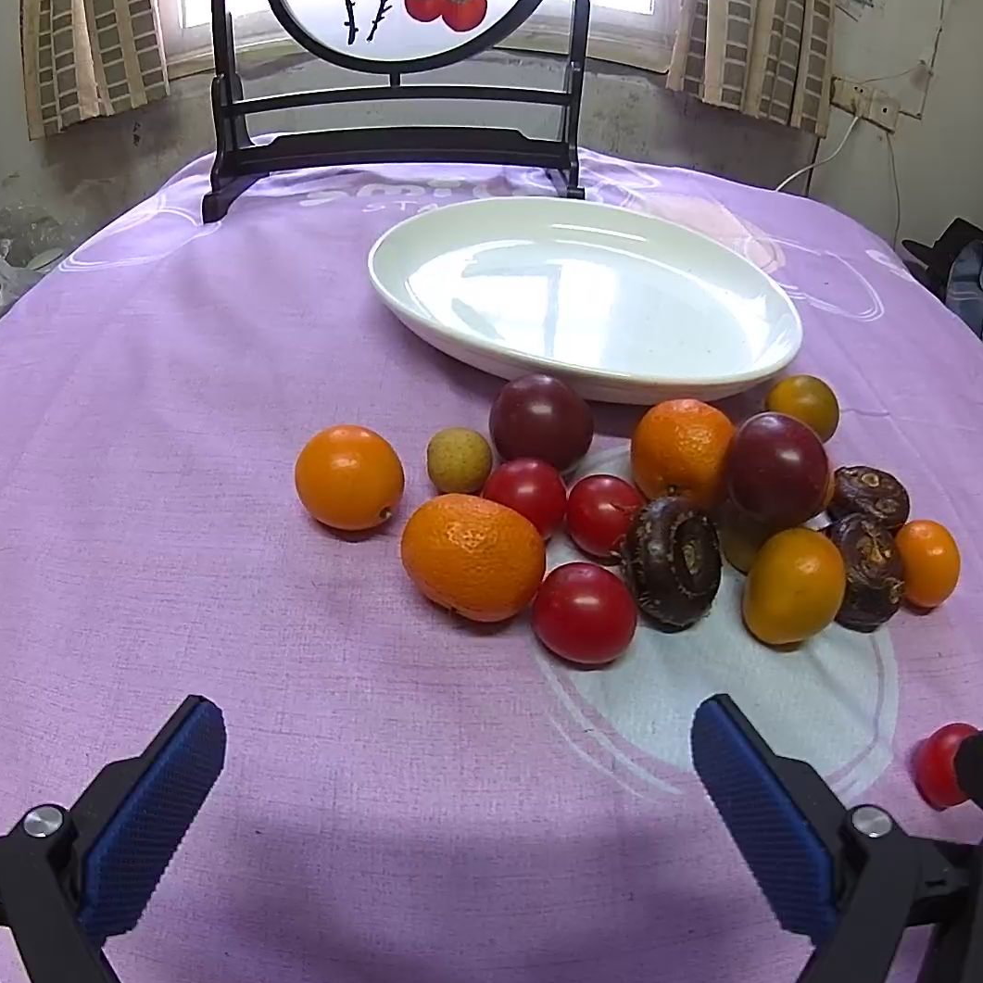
Q: Would you mind estimating how wide the small red tomato at (581, 608) is?
(a) 0.015 m (b) 0.007 m (c) 0.032 m
A: c
Q: How far should the jaws open to grab the orange fruit at (477, 558)?
(a) 0.042 m (b) 0.028 m
A: a
Q: i need the depth for the orange fruit at (477, 558)
(a) 0.306 m (b) 0.161 m (c) 0.085 m
A: b
Q: How far apart, point to point, are the orange fruit at (477, 558) and the white plate at (622, 303)?
(a) 0.110 m (b) 0.237 m
A: b
